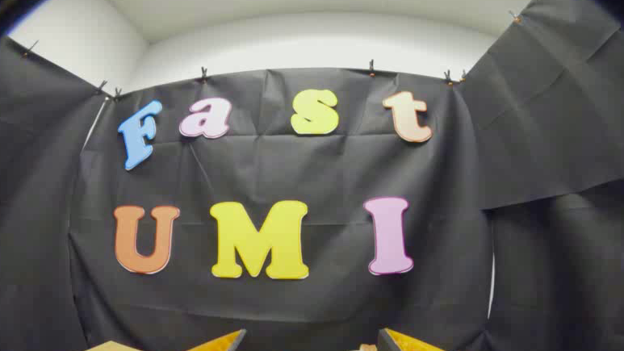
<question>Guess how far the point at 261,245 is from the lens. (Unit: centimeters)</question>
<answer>Around 83.4 cm</answer>
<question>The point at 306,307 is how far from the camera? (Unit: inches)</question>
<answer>Around 29.0 in</answer>
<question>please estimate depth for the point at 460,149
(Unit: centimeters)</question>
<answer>Around 95.5 cm</answer>
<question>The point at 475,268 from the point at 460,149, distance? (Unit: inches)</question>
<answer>Around 21.5 in</answer>
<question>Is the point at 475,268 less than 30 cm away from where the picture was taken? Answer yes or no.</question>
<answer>No</answer>
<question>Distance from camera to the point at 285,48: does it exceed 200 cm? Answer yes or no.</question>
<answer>No</answer>
